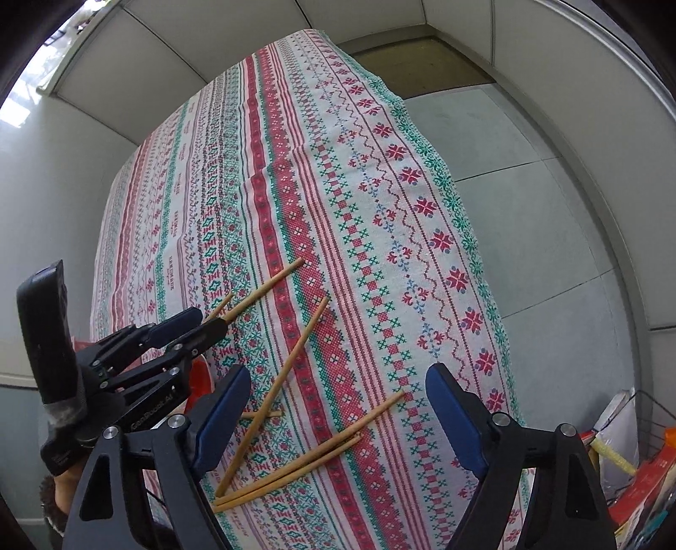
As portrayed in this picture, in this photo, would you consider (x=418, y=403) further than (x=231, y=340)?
No

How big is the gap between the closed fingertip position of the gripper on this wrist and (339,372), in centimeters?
5.2

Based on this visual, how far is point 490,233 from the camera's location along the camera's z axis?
0.45 meters

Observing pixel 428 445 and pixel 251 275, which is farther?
pixel 251 275

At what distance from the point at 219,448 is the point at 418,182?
0.661 ft

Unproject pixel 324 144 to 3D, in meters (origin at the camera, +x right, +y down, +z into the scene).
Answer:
(-0.014, -0.139, 0.207)

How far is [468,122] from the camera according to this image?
493mm

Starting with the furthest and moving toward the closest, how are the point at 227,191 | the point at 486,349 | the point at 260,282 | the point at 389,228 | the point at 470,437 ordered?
the point at 227,191, the point at 260,282, the point at 389,228, the point at 486,349, the point at 470,437

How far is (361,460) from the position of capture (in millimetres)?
164

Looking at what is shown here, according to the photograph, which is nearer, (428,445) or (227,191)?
(428,445)

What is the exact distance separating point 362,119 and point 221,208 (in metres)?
0.16

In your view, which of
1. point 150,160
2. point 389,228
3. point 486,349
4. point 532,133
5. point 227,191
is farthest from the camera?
point 532,133

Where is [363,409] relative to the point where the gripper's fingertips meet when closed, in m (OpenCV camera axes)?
(0.015, 0.042, 0.041)

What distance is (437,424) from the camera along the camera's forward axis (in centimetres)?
15.2

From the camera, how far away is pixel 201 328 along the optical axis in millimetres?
169

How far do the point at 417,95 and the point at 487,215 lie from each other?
426 mm

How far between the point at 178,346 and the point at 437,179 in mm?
222

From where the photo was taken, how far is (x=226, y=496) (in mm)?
191

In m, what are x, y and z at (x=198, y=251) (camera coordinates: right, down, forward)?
(-0.147, -0.048, 0.242)

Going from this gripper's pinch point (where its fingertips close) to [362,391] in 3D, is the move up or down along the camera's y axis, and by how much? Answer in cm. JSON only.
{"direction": "down", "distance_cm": 2.8}

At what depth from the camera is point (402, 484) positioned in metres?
0.15

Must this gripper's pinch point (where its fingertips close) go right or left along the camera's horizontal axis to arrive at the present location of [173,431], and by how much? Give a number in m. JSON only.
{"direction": "left", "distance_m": 0.058}

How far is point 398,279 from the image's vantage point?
17.4 cm

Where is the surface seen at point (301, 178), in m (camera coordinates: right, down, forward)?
(-0.033, -0.104, 0.210)

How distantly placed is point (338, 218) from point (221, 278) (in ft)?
0.40

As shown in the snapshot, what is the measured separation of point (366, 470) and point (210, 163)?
36.4cm

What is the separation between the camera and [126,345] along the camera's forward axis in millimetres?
155
